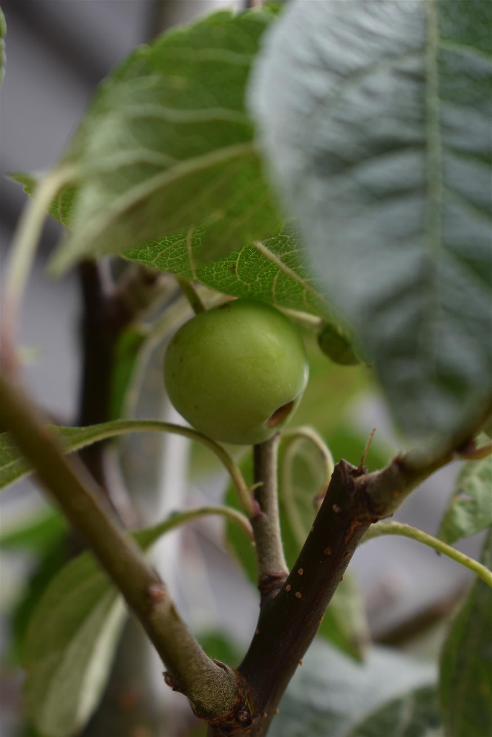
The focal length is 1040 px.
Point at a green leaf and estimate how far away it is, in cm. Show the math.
Pixel: (227, 272)
Opposite edges: (10, 175), (324, 292)
Size in the image = sqrt((324 - 10)^2 + (292 - 175)^2) = 335 px
Actual size ≈ 7.2 cm
Distance = focal length * actual size / size in the image = 1040 * 7.2 / 335 = 22.4 cm
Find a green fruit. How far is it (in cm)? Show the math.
Pixel: (236, 371)
Opposite edges: (189, 421), (286, 318)
Size in the image = sqrt((286 - 189)^2 + (421 - 318)^2) = 141 px
Actual size ≈ 3.0 cm
Distance = focal length * actual size / size in the image = 1040 * 3.0 / 141 = 22.1 cm
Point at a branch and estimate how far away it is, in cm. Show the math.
Pixel: (305, 595)
Opposite edges: (238, 733), (356, 469)
Size in the image = sqrt((356 - 238)^2 + (733 - 469)^2) = 289 px
Actual size ≈ 5.9 cm
Distance = focal length * actual size / size in the image = 1040 * 5.9 / 289 = 21.2 cm
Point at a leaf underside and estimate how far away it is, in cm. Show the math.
Pixel: (172, 146)
Opposite edges: (119, 252), (243, 13)
Size in the image = sqrt((243 - 119)^2 + (252 - 13)^2) = 269 px
Actual size ≈ 4.7 cm
Distance = focal length * actual size / size in the image = 1040 * 4.7 / 269 = 18.2 cm
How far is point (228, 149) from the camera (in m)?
0.18
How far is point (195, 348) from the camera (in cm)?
21.8
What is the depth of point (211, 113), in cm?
18.1
